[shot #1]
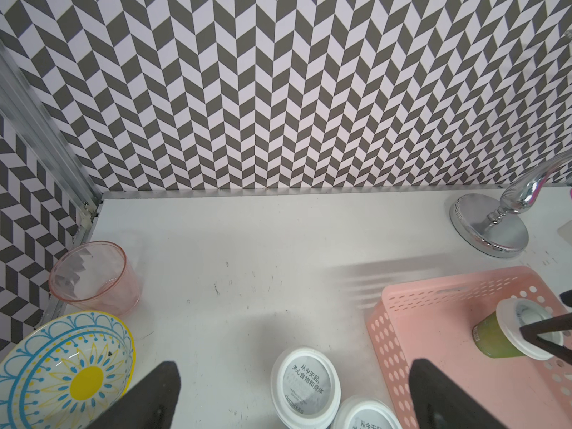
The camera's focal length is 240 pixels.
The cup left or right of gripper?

left

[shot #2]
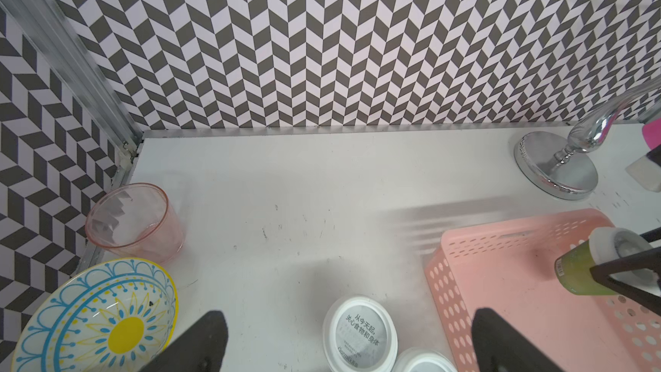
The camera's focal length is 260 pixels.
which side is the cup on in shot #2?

left

